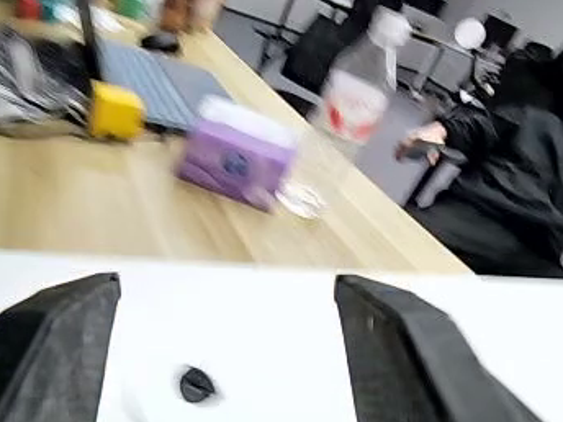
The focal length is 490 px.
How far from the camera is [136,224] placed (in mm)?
445

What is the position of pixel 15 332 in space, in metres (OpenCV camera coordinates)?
(-0.036, 0.017, 0.063)

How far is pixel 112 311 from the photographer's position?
90 millimetres

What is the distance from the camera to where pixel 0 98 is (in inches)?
19.46

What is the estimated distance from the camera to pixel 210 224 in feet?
1.65

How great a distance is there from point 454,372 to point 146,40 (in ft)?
3.33

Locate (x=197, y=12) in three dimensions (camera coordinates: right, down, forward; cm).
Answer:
(-20.8, -48.1, 122.1)

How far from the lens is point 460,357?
6.7 cm

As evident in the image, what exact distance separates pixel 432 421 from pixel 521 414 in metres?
0.01

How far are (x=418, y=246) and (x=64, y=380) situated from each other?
2.102 feet

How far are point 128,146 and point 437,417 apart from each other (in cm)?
56.1

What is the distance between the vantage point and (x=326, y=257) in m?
0.55

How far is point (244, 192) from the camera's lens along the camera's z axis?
568 mm

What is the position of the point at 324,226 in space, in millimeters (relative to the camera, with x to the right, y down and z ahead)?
(51, 20, 610)

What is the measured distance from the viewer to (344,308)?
0.10 m

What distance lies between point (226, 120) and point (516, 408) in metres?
0.56

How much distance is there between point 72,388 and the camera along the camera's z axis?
0.231ft
